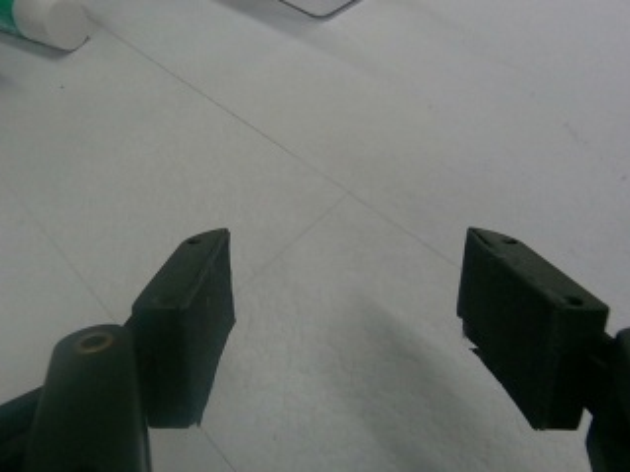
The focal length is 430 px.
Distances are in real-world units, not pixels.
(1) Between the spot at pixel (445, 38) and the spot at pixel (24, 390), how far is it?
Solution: 23.7 cm.
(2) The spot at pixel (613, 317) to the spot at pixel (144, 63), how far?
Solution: 23.6 cm.
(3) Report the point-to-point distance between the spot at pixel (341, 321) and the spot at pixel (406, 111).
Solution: 10.5 cm.
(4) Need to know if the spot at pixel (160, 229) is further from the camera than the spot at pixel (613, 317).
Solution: Yes.
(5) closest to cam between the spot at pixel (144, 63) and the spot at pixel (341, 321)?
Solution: The spot at pixel (341, 321).
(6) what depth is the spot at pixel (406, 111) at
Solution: 19.3 cm.
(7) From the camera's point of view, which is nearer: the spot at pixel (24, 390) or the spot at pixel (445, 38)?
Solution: The spot at pixel (24, 390).
